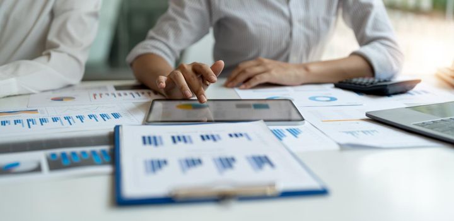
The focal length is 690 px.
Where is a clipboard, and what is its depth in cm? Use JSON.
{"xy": [210, 188], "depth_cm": 72.6}
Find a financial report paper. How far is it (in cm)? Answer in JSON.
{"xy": [205, 159], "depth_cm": 80.6}
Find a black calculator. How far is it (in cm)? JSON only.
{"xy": [377, 86], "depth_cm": 118.6}
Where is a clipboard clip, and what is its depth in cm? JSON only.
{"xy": [223, 192], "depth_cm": 72.2}
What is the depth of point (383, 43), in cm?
142.2
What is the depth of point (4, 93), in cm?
117.6
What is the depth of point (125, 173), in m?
0.766
